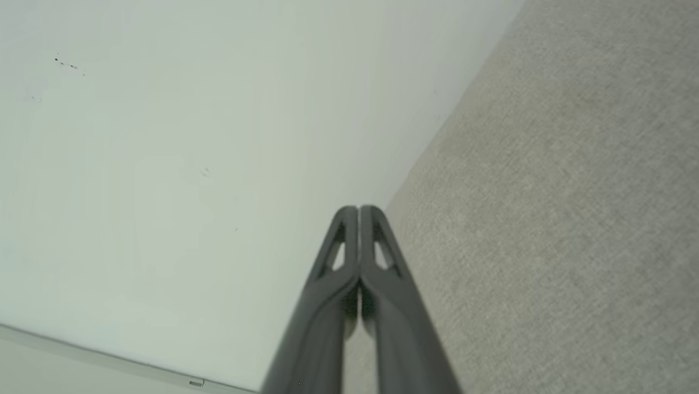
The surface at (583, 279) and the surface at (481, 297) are 0.069m apart.
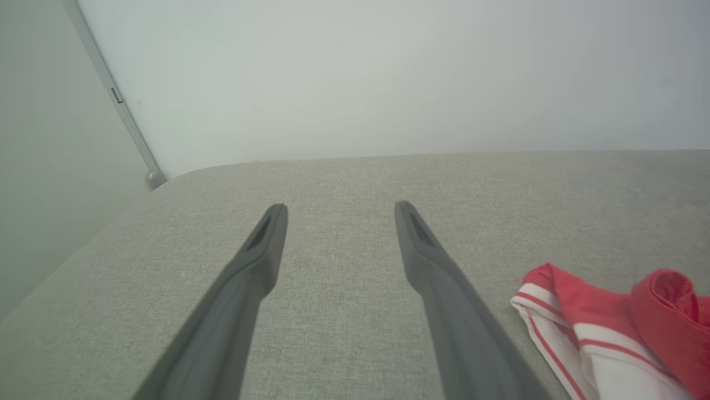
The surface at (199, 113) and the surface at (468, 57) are 0.630m apart.
